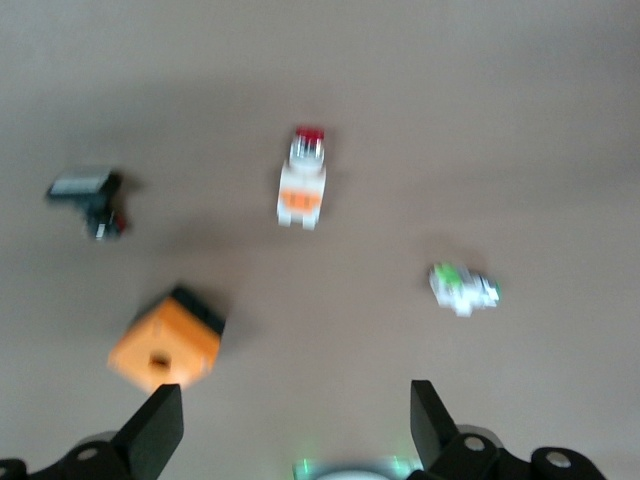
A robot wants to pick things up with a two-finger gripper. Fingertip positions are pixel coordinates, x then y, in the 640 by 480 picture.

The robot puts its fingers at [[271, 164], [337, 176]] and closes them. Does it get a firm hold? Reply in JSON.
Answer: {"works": true}

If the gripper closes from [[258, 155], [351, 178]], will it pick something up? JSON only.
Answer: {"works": true}

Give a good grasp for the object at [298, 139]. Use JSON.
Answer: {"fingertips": [[270, 169], [336, 181]]}

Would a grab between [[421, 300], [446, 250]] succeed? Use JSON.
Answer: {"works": true}

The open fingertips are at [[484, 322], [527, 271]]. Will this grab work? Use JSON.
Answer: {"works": false, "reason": "misses"}

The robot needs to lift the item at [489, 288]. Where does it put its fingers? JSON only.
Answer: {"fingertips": [[424, 286], [502, 274]]}

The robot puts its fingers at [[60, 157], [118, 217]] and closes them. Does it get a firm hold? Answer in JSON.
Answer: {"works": false, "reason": "blocked"}

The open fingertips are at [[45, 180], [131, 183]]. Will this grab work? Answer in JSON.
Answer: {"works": true}

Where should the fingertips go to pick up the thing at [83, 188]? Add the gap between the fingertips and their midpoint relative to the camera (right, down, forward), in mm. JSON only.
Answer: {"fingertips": [[44, 171], [135, 198]], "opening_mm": 77, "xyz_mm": [-203, -51, 335]}

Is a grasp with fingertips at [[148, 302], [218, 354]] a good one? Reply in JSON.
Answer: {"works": true}

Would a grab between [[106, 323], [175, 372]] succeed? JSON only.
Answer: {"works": true}

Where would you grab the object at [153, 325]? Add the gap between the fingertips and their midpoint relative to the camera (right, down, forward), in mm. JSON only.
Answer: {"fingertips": [[137, 312], [223, 345]], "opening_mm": 90, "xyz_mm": [-141, 85, 385]}

